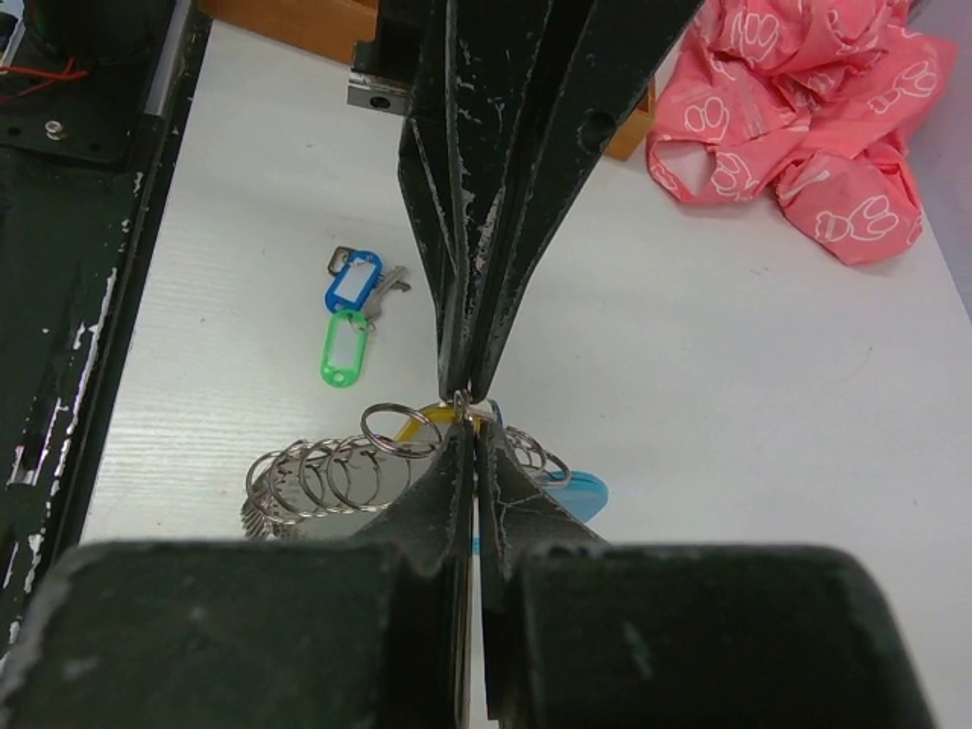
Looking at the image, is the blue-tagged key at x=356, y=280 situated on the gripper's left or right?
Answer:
With the gripper as reference, the blue-tagged key at x=356, y=280 sits to the left.
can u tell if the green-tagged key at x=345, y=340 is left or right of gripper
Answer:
To line up with the green-tagged key at x=345, y=340, the gripper must shift left.
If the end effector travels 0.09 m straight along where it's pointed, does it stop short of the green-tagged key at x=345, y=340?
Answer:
yep
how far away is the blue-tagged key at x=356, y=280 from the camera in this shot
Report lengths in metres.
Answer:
The estimated depth of the blue-tagged key at x=356, y=280 from the camera is 0.363 m.
